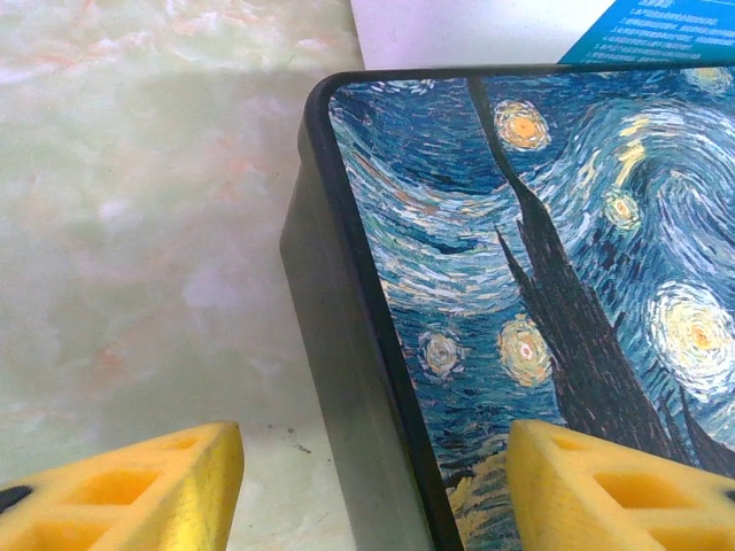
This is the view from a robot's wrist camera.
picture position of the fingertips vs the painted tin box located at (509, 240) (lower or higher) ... lower
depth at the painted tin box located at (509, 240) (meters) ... 0.11
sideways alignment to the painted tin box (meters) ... right 0.03
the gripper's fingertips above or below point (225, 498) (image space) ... above
